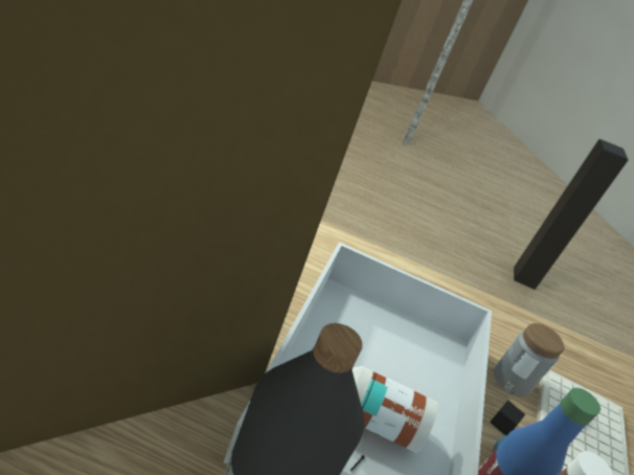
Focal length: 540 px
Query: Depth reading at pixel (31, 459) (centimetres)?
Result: approx. 54.7cm
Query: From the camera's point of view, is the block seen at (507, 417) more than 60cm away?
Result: yes
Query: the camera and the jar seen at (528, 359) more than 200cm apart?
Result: no
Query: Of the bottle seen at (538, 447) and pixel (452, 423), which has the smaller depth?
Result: the bottle seen at (538, 447)
